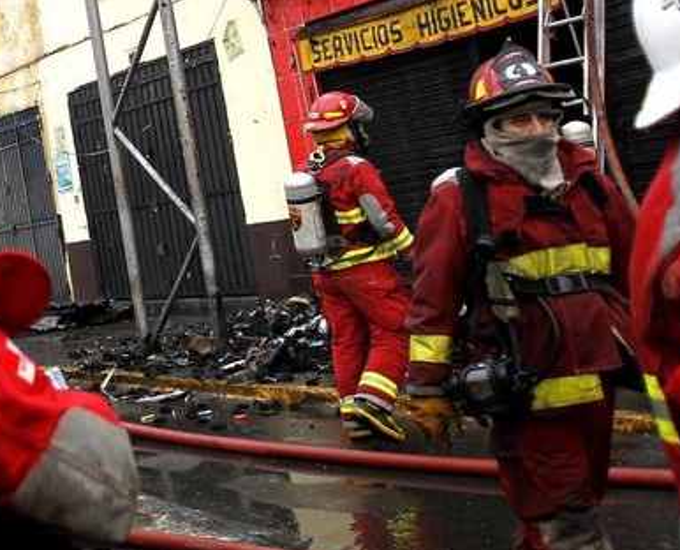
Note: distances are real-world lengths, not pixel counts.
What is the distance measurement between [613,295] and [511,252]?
350mm

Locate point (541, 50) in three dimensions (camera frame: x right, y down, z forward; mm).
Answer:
(1337, -1507, 6774)

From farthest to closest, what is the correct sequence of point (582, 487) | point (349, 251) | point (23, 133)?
1. point (23, 133)
2. point (349, 251)
3. point (582, 487)

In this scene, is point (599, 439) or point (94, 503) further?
point (599, 439)

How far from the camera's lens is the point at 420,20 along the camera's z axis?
8.77 metres

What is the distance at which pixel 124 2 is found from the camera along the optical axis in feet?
37.9

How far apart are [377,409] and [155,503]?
4.67 feet

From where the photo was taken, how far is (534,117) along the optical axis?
3251 millimetres

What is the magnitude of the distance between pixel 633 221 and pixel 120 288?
10.4 meters

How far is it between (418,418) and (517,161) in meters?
0.92

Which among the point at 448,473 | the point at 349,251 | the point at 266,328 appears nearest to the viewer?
the point at 448,473

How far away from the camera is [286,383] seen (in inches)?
300

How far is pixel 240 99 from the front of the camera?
34.2ft

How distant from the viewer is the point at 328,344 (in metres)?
8.32

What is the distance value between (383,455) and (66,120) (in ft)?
29.8

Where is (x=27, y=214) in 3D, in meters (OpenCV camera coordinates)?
(-4.61, -0.89, 14.32)

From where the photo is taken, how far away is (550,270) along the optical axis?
3251 millimetres

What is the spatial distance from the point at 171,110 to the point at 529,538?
8734 mm

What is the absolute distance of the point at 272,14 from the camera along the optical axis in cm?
995

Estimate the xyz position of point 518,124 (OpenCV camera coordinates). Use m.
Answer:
(0.57, -0.49, 3.26)

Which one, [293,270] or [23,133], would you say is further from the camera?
[23,133]

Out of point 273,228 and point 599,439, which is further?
point 273,228

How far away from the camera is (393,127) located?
9360 mm
